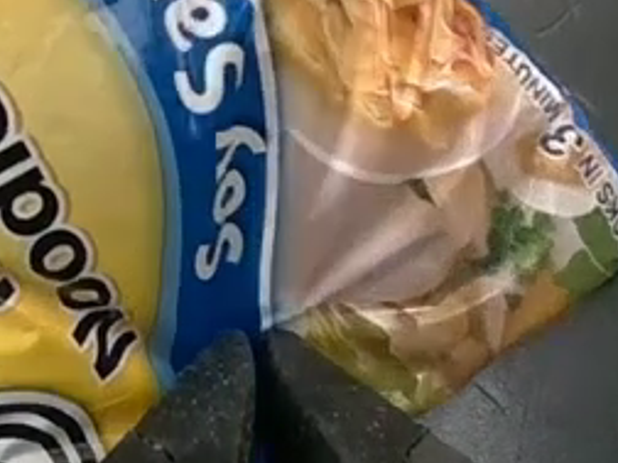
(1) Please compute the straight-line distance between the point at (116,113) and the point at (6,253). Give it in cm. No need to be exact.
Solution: 2
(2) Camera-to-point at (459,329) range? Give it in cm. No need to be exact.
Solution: 11
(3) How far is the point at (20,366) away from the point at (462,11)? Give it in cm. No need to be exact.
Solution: 7
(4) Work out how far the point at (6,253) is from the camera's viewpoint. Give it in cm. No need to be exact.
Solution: 9
